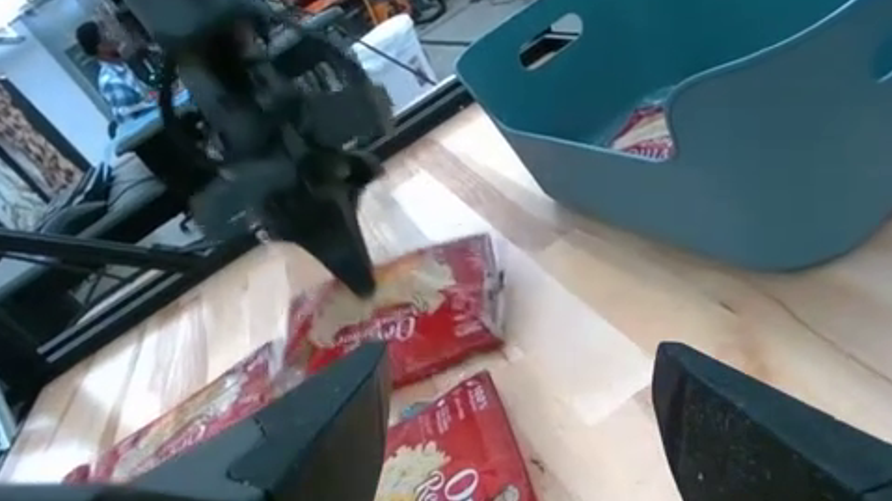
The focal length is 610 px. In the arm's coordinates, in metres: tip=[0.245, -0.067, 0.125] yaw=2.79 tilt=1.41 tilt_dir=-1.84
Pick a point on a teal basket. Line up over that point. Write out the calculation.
Teal basket: pixel (799, 36)
Going straight down, the gripper lands: below the picture
Gap right in the picture ≈ 0.107 m
Gap up in the picture ≈ 0.132 m
Picture right, in the arm's axes = (cos(yaw), sin(yaw)) = (cos(2.79), sin(2.79)) = (-0.939, 0.344)
Picture up, in the arm's axes = (-sin(yaw), cos(yaw)) = (-0.344, -0.939)
Move = gap right · picture right + gap up · picture up = 0.107 · (-0.939, 0.344) + 0.132 · (-0.344, -0.939) = (-0.146, -0.087) m
Target = tip + move = (0.245, -0.067) + (-0.146, -0.087) = (0.099, -0.154) m
Distance to move = √((-0.146)² + (-0.087)²) = 0.170 m
Already lined up (within 0.02 m)? 0.170 ≥ 0.02, so no
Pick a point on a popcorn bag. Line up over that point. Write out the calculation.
Popcorn bag: pixel (431, 311)
Going straight down, the gripper lands: below the picture
Gap right in the picture ≈ -0.097 m
Gap up in the picture ≈ 0.222 m
Picture right, in the arm's axes = (cos(yaw), sin(yaw)) = (cos(2.79), sin(2.79)) = (-0.939, 0.344)
Picture up, in the arm's axes = (-sin(yaw), cos(yaw)) = (-0.344, -0.939)
Move = gap right · picture right + gap up · picture up = -0.097 · (-0.939, 0.344) + 0.222 · (-0.344, -0.939) = (0.015, -0.242) m
Target = tip + move = (0.245, -0.067) + (0.015, -0.242) = (0.260, -0.309) m
Distance to move = √(0.015² + (-0.242)²) = 0.242 m
Already lined up (within 0.02 m)? 0.242 ≥ 0.02, so no
